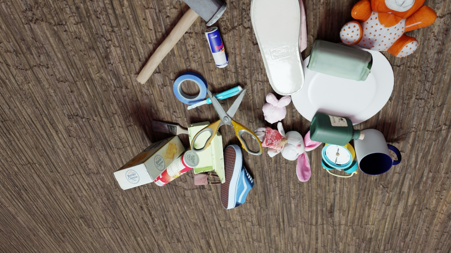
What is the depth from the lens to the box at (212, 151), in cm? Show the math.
Edges: (211, 123), (219, 178)
Actual span across the line of sight ≈ 16.5 cm
Apparent span = √((219 - 211)² + (178 - 123)²) = 56 px
Focal length ≈ 320 px
Depth = focal length · actual span / apparent span = 320 · 16.5 / 56 = 94.3 cm
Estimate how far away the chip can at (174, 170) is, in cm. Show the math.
Edges: (154, 181), (198, 155)
Actual span across the line of sight ≈ 16.1 cm
Apparent span = √((198 - 154)² + (181 - 155)²) = 51 px
Depth = focal length · actual span / apparent span = 320 · 16.1 / 51 = 101.0 cm
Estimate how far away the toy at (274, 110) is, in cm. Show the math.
Edges: (282, 96), (273, 123)
Actual span across the line of sight ≈ 7.2 cm
Apparent span = √((282 - 273)² + (123 - 96)²) = 28 px
Depth = focal length · actual span / apparent span = 320 · 7.2 / 28 = 82.3 cm
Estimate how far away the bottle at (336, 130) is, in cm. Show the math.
Edges: (309, 125), (363, 136)
Actual span across the line of sight ≈ 14.2 cm
Apparent span = √((363 - 309)² + (136 - 125)²) = 55 px
Depth = focal length · actual span / apparent span = 320 · 14.2 / 55 = 82.6 cm
